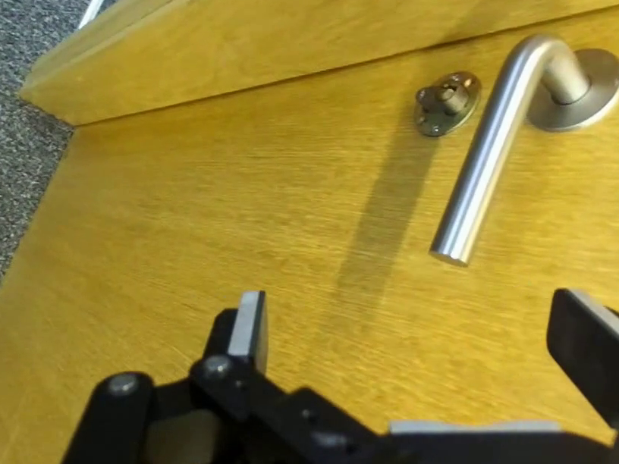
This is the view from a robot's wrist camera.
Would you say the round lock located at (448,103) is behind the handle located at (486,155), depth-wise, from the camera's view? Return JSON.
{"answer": true}

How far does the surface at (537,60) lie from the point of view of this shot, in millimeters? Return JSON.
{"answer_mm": 247}

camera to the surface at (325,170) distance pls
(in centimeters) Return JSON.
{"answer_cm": 41.8}

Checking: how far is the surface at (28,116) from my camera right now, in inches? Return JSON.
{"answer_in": 40.5}

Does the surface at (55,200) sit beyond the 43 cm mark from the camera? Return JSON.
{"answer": true}

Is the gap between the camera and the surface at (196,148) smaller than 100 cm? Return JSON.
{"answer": true}

